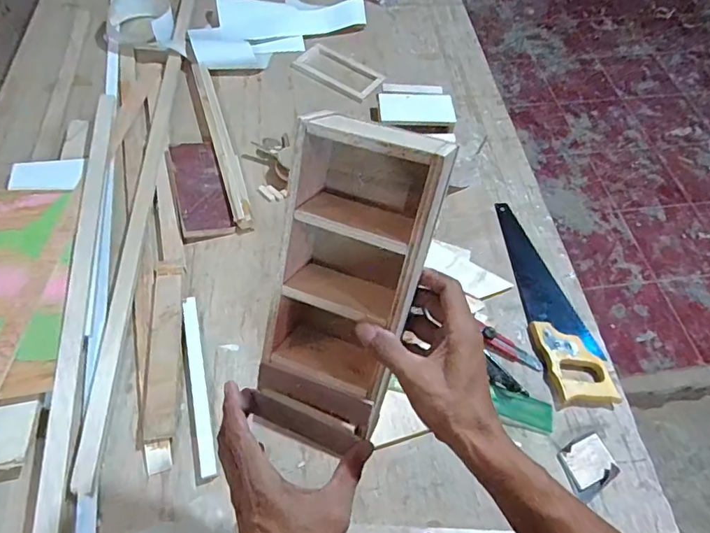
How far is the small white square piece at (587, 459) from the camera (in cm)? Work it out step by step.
Opposite edges: (576, 438), (601, 488)
Real size ≈ 8.1 cm
Size in pixels = √((601 − 576)² + (488 − 438)²) = 56 px
Focal length ≈ 470 px
Distance from the camera = focal length × real size ÷ size in pixels = 470 × 8.1 ÷ 56 = 68.0 cm
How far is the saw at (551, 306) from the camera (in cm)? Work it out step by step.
Opposite edges: (506, 203), (591, 408)
Real size ≈ 39.1 cm
Size in pixels = √((591 − 506)² + (408 − 203)²) = 222 px
Distance from the camera = focal length × real size ÷ size in pixels = 470 × 39.1 ÷ 222 = 82.8 cm
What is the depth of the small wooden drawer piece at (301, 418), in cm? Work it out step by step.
Opposite edges: (242, 392), (355, 443)
Real size ≈ 11.0 cm
Size in pixels = √((355 − 242)² + (443 − 392)²) = 124 px
Distance from the camera = focal length × real size ÷ size in pixels = 470 × 11.0 ÷ 124 = 41.7 cm
